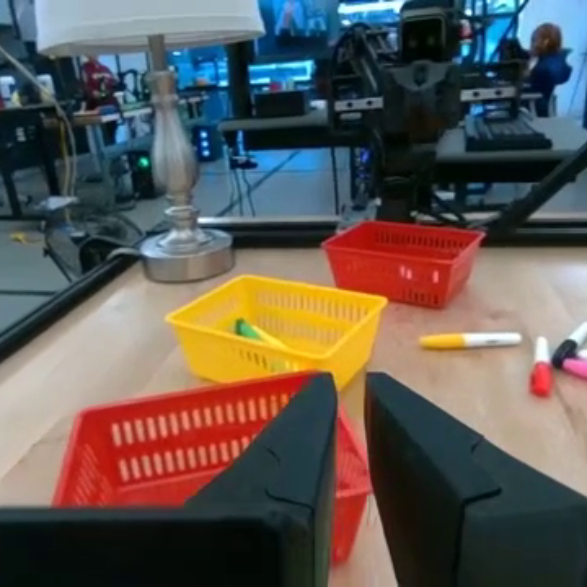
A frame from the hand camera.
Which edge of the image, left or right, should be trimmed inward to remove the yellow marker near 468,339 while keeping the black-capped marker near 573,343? left
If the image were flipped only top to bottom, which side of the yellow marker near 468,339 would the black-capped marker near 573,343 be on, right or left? right
